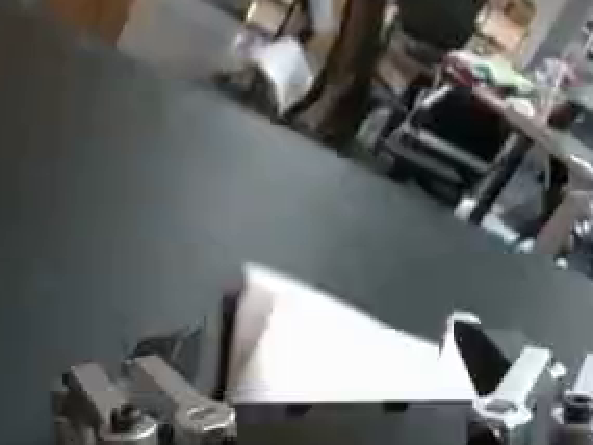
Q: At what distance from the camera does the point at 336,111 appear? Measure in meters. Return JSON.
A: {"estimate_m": 1.620}
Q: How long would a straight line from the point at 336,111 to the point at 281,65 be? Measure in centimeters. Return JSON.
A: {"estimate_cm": 191.5}
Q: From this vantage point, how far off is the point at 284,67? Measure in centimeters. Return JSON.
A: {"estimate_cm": 345.6}
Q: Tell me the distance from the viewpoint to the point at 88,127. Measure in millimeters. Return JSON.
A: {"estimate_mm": 406}
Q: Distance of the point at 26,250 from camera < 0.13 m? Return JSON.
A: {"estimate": false}
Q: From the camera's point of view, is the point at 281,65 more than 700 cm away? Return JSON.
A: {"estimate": false}
